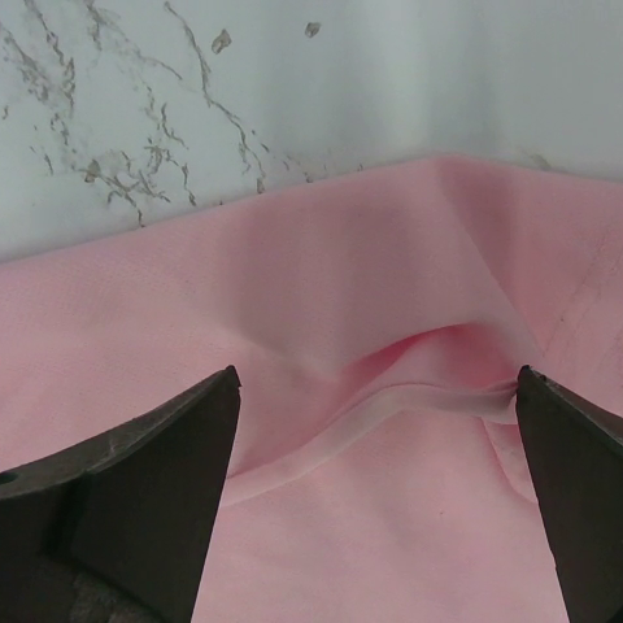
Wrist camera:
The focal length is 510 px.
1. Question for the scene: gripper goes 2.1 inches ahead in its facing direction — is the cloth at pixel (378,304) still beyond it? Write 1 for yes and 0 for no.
0
